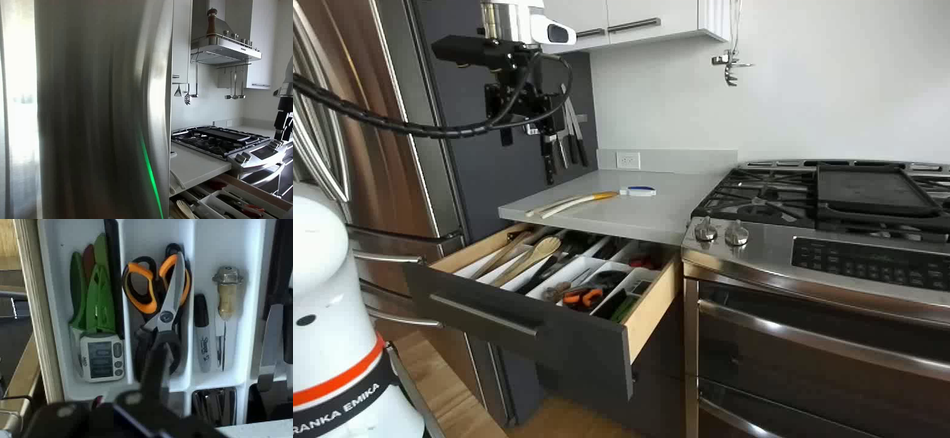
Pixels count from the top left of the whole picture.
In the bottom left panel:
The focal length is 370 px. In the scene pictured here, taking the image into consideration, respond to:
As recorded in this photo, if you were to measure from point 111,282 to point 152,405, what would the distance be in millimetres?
434

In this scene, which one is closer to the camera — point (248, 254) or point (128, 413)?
point (128, 413)

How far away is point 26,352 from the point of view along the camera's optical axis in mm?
670

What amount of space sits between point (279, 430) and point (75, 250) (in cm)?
38.2

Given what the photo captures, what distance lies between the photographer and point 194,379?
1.972 ft

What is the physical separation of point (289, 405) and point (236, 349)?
0.448 feet

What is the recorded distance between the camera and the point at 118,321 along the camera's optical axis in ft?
1.830

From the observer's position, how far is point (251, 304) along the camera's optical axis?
0.544 metres

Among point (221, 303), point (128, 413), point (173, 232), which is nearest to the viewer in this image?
point (128, 413)

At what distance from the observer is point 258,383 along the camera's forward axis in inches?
23.70

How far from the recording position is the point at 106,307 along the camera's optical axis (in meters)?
0.550

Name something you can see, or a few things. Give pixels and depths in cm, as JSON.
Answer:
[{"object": "white divided tray", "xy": [229, 223], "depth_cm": 50.5}]

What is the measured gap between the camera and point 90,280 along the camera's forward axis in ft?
1.752

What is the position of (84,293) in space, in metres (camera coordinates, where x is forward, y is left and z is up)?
(0.542, 0.085, 0.050)

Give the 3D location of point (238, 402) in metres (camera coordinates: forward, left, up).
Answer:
(0.618, -0.156, -0.125)

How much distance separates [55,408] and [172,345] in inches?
17.57

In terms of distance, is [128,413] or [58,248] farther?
[58,248]

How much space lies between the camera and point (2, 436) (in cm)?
46.3
